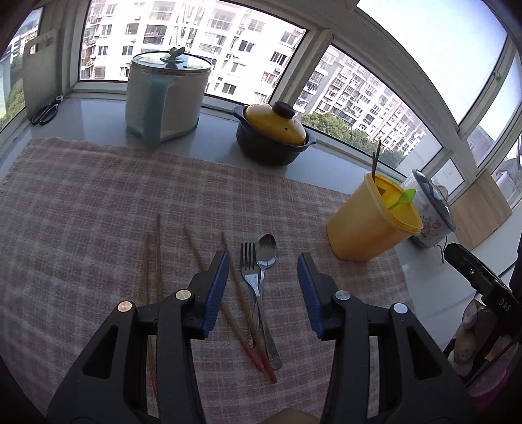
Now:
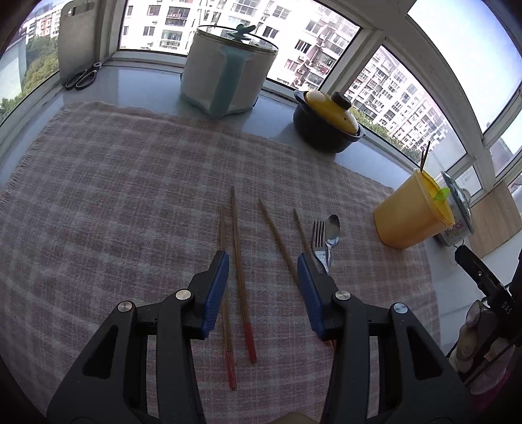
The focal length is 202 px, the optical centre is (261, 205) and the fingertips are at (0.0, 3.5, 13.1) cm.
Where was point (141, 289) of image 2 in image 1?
[80, 308]
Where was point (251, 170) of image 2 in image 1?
[181, 195]
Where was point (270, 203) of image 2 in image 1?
[196, 227]
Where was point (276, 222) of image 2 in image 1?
[201, 247]
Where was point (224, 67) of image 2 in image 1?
[149, 95]
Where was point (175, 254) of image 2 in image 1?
[105, 279]
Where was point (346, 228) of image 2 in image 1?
[288, 246]
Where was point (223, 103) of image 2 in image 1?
[155, 130]
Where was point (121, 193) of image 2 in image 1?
[66, 225]
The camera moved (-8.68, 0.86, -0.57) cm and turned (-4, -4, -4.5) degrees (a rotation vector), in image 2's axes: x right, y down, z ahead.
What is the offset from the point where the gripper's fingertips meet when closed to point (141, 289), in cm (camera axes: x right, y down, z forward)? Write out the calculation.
In image 1: (80, 308)
Lens distortion: too large to triangulate
Depth ≈ 16.3 cm
Right of the camera ≈ -12.1 cm
Down from the camera ≈ 8.4 cm
Offset = (right, down, depth) - fingertips = (-12.1, 8.4, 16.3) - (0.0, 3.5, 13.1) = (-12.1, 4.9, 3.2) cm
Between the fingers? no
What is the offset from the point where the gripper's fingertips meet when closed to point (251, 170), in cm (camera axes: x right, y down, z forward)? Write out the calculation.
In image 1: (181, 195)
Lens distortion: too large to triangulate
Depth ≈ 30.7 cm
Right of the camera = (x - centre x) · depth / focal length = (251 - 261) · 30.7 / 202 = -1.5 cm
Down from the camera = (y - centre y) · depth / focal length = (170 - 205) · 30.7 / 202 = -5.3 cm
Offset = (right, down, depth) - fingertips = (-1.5, -5.3, 30.7) - (0.0, 3.5, 13.1) = (-1.5, -8.8, 17.6) cm
Between the fingers? no
